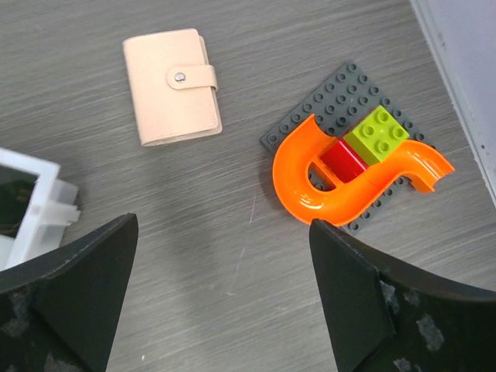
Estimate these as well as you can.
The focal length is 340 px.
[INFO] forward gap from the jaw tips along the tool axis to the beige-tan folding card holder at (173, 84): 0.190 m
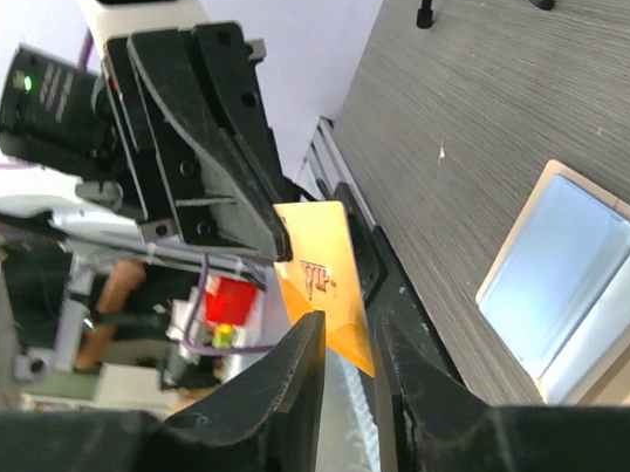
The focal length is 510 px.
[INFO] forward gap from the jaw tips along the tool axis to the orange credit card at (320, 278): 0.027 m
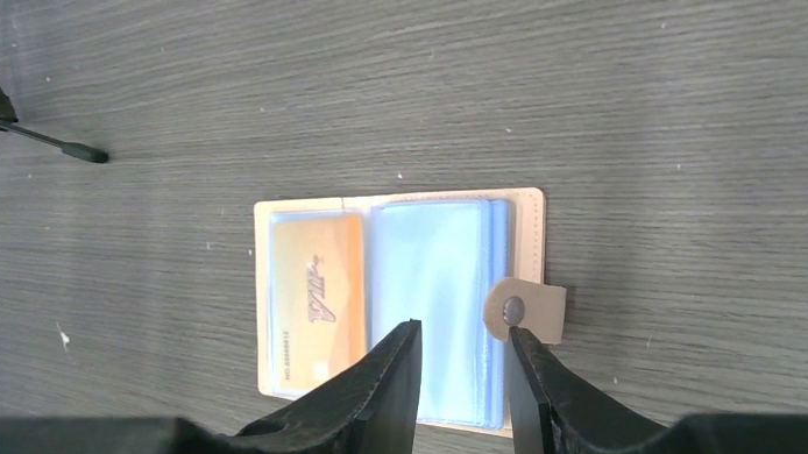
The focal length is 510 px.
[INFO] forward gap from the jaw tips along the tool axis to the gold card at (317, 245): 0.091 m
